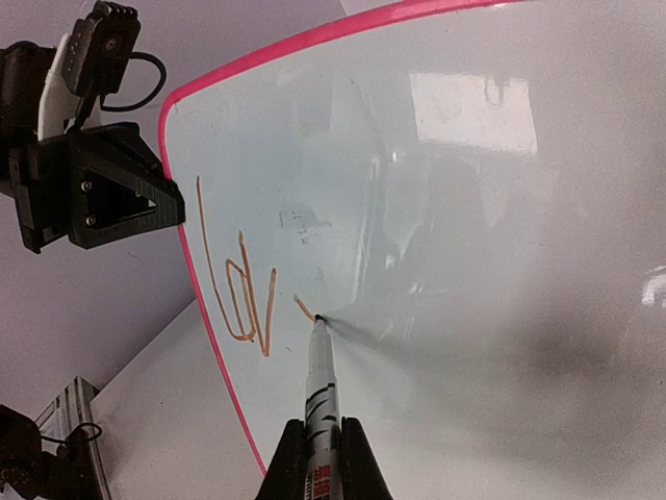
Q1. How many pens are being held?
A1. Just one

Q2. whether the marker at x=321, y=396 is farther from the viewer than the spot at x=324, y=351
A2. No.

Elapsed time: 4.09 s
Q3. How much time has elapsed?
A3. 4.09 s

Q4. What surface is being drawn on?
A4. It is a glossy whiteboard with a pink edge.

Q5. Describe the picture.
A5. A black gripper holds a marker against a pink-edged whiteboard with some orange-brown strokes on it, while another black robot gripper is at the upper left.

